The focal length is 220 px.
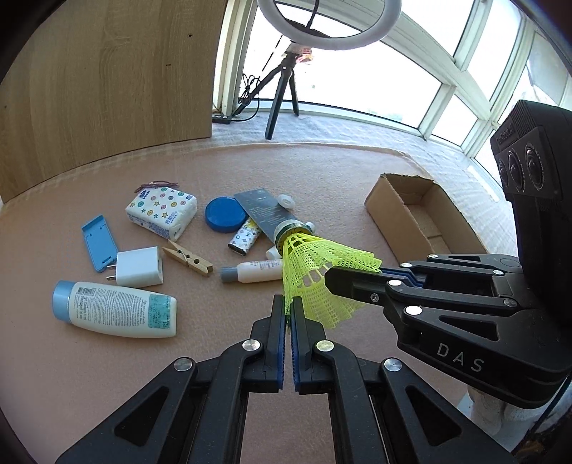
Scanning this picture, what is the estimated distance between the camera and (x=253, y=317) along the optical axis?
0.198 meters

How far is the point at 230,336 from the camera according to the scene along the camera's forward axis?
182 millimetres

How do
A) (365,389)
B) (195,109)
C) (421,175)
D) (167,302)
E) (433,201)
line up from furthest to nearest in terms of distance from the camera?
(421,175) > (433,201) > (195,109) > (167,302) > (365,389)

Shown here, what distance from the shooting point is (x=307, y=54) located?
13.47 inches

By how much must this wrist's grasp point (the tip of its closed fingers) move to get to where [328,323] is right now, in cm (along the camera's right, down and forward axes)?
(2.6, 1.5, -0.1)

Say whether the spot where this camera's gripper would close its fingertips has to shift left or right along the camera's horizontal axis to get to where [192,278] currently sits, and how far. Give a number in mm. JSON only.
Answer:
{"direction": "left", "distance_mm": 95}

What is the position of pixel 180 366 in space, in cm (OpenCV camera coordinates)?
(-3.8, 4.4, 6.2)

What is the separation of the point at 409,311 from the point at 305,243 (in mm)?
80

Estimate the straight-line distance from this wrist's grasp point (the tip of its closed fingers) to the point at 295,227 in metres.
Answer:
0.051

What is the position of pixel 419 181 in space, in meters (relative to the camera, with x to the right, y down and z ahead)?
(0.238, -0.113, 0.334)

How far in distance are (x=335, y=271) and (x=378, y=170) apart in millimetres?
399

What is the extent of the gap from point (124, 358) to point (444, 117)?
1.444 metres

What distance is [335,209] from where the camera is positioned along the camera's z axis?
1.034ft

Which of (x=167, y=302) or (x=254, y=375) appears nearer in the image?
(x=254, y=375)

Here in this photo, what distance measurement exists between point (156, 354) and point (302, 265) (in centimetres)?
15.4

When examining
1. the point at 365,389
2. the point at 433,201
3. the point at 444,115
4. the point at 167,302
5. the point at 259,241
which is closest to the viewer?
the point at 365,389

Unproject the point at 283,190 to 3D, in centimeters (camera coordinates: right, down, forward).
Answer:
(-0.6, -7.8, 31.4)

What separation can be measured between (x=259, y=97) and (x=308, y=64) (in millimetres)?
175

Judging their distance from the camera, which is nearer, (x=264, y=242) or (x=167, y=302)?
(x=167, y=302)

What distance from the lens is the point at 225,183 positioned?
0.969 feet

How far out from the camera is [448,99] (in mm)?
626

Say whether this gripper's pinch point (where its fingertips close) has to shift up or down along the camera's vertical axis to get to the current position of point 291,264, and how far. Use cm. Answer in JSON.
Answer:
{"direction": "up", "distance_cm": 2.2}

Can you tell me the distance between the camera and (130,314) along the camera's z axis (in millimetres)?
144

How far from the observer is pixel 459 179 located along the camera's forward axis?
0.637 meters

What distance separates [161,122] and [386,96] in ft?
2.474

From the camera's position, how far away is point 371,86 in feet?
1.875

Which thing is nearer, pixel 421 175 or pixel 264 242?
pixel 264 242
